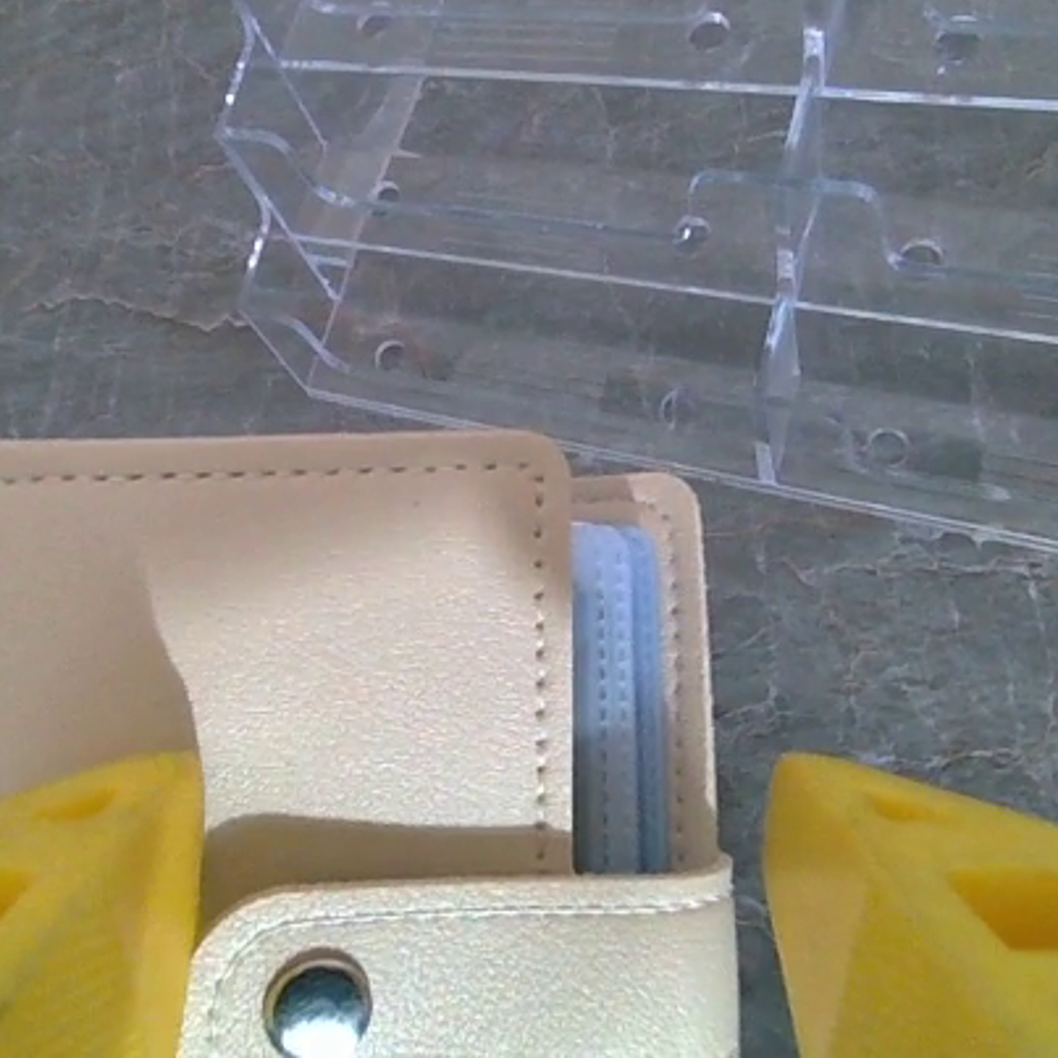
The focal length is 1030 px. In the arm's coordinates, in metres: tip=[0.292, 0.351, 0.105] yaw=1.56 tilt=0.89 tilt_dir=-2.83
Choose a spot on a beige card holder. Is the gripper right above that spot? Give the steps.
Beige card holder: at (308, 626)
Where the gripper would land: (492, 805)
Gap right in the picture ~ -0.014 m
Gap up in the picture ~ 0.015 m
Picture right, in the arm's axes = (cos(yaw), sin(yaw)) = (cos(1.56), sin(1.56)) = (0.011, 1.000)
Picture up, in the arm's axes = (-sin(yaw), cos(yaw)) = (-1.000, 0.011)
Move = gap right * picture right + gap up * picture up = -0.014 * (0.011, 1.000) + 0.015 * (-1.000, 0.011) = (-0.015, -0.014) m
Target = tip + move = (0.292, 0.351) + (-0.015, -0.014) = (0.277, 0.337) m
Distance to move = sqrt((-0.015)**2 + (-0.014)**2) = 0.021 m
Lined up (within 0.02 m)? 0.021 >= 0.02, so no
